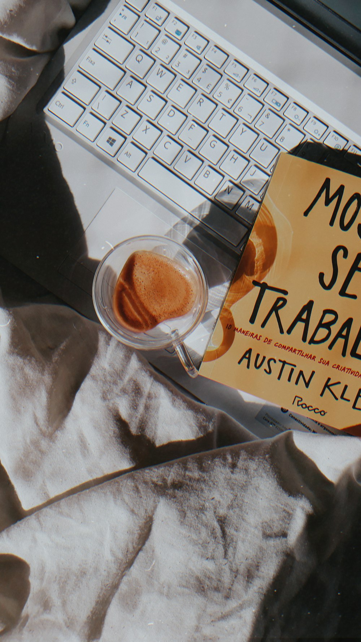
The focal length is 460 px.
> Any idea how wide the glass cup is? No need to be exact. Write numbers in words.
Three inches.
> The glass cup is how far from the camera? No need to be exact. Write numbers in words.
Thirteen inches.
